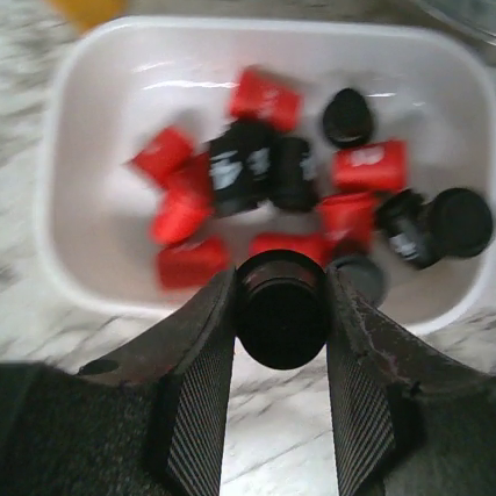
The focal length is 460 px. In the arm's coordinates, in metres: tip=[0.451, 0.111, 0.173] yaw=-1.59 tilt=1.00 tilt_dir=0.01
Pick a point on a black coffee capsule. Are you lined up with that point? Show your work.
Black coffee capsule: at (281, 324)
Going straight down, the gripper lands at: (270, 283)
Error right in the picture ≈ 0.005 m
Error up in the picture ≈ -0.012 m
Picture right, in the arm's axes = (cos(yaw), sin(yaw)) = (cos(-1.59), sin(-1.59)) = (-0.019, -1.000)
Picture up, in the arm's axes = (-sin(yaw), cos(yaw)) = (1.000, -0.019)
Move = error right * picture right + error up * picture up = 0.005 * (-0.019, -1.000) + (-0.012) * (1.000, -0.019) = (-0.012, -0.005) m
Target = tip + move = (0.451, 0.111) + (-0.012, -0.005) = (0.439, 0.106) m
Distance to move = sqrt((-0.012)^2 + (-0.005)^2) = 0.013 m
Lined up (within 0.02 m)? 0.013 < 0.02, so yes
